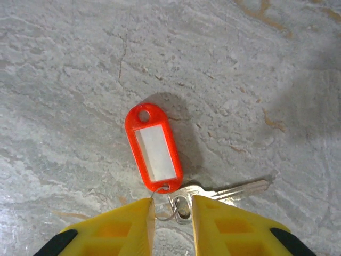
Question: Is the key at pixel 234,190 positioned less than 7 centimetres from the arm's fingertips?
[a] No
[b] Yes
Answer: b

